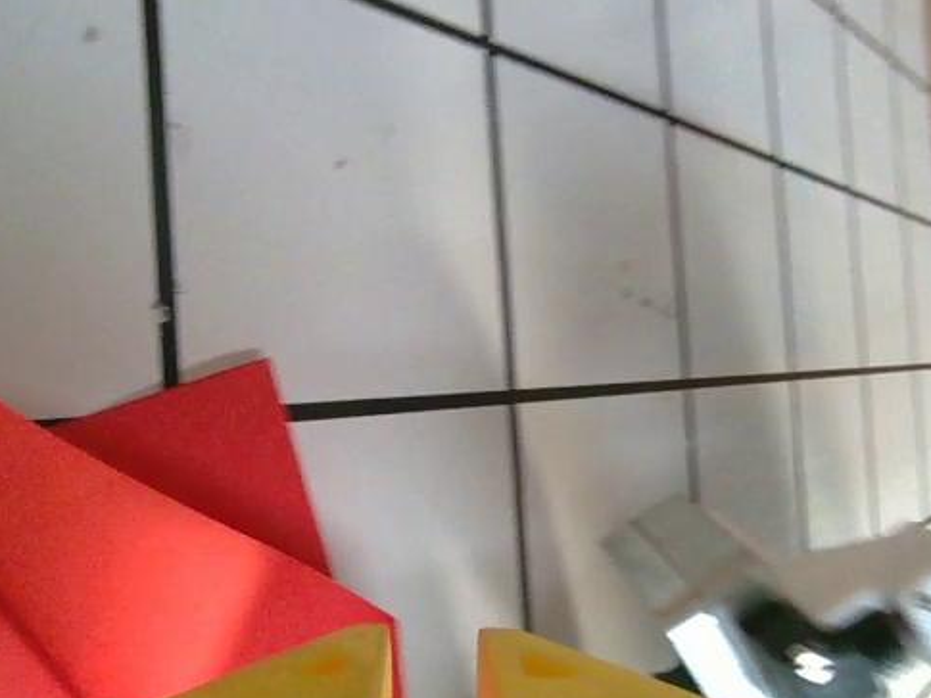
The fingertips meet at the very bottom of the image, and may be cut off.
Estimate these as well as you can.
From the fingertips, the distance to the paper near x=41, y=576 comes to 0.074 metres.
